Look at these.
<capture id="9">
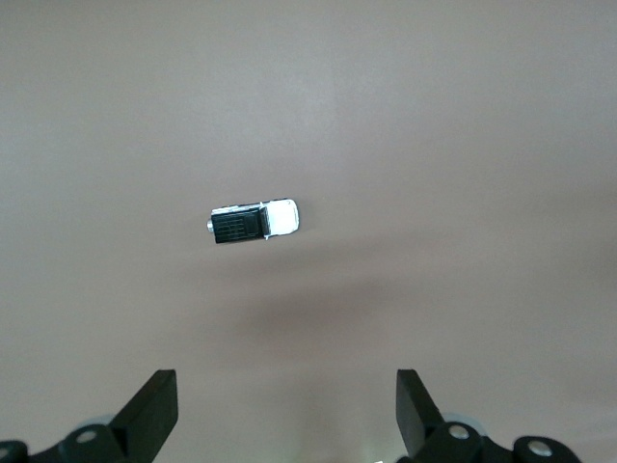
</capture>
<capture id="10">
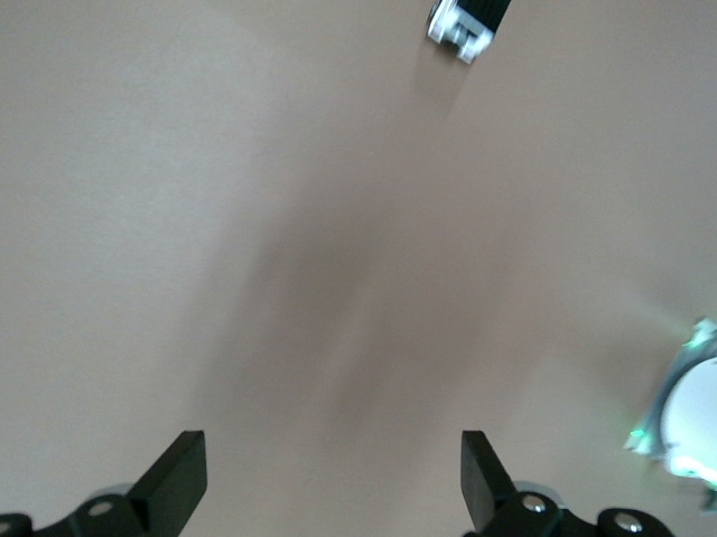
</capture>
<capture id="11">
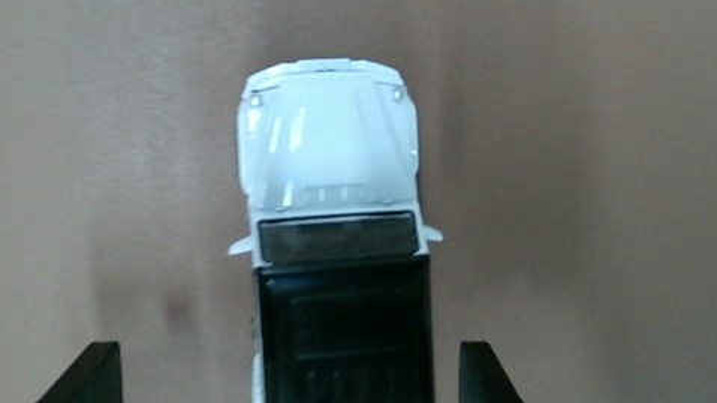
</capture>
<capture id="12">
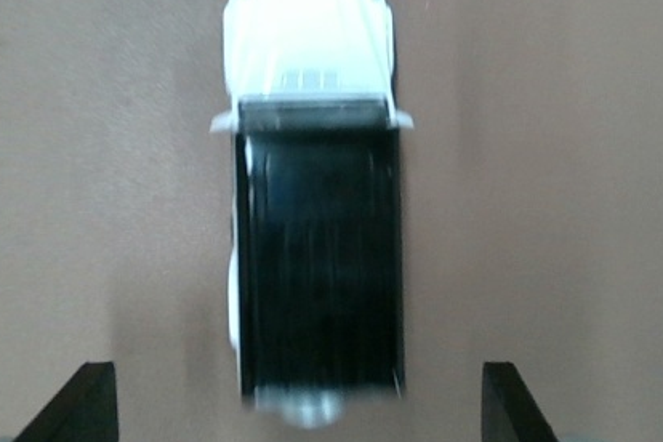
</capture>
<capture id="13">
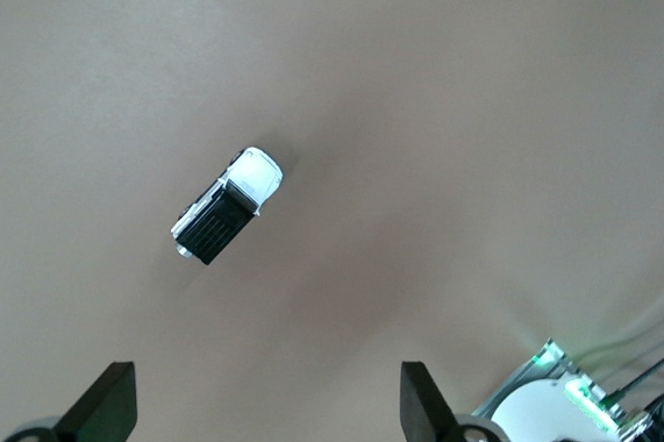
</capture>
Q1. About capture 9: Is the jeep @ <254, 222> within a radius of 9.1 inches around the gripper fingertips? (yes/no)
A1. no

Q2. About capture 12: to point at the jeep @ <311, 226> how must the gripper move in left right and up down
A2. 0.1 inches to the right / 1.5 inches up

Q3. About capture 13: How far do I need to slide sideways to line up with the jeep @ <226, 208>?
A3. 2.4 inches to the left

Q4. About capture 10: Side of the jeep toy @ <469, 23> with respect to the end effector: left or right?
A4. right

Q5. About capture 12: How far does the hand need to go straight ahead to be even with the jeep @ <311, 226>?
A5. around 0.4 inches

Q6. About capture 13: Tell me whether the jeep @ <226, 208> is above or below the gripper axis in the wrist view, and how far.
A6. 1.2 inches up

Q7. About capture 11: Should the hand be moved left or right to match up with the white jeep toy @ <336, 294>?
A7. right

